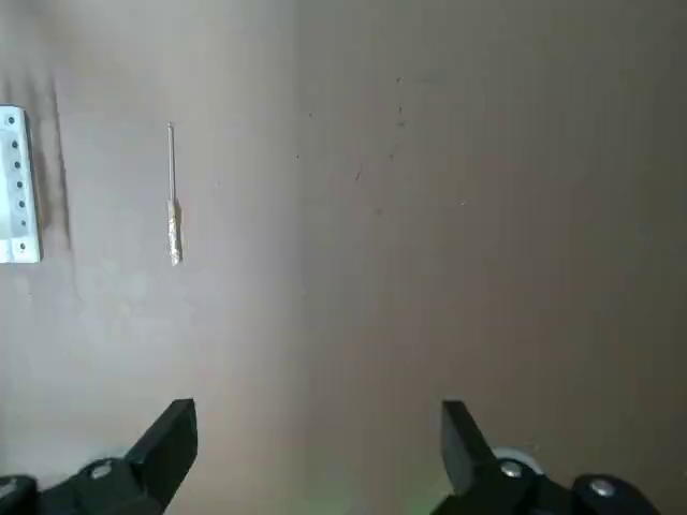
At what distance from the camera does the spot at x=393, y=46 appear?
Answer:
52.3 centimetres.
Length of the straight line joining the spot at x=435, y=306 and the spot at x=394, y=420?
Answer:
18.3 centimetres.
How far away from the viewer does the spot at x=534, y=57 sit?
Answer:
51.1 centimetres.
